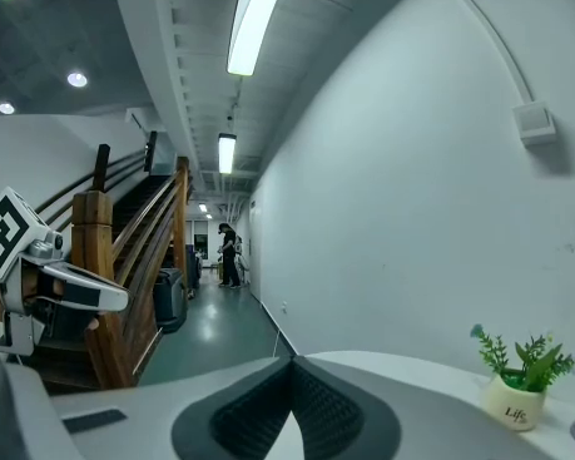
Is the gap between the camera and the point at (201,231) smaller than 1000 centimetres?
yes
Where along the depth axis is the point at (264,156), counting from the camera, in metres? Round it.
3.16 metres
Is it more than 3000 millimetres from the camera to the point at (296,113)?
no
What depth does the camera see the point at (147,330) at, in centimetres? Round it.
143 centimetres
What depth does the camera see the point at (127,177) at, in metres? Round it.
3.42 metres
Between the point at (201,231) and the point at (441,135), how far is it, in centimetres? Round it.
469 centimetres
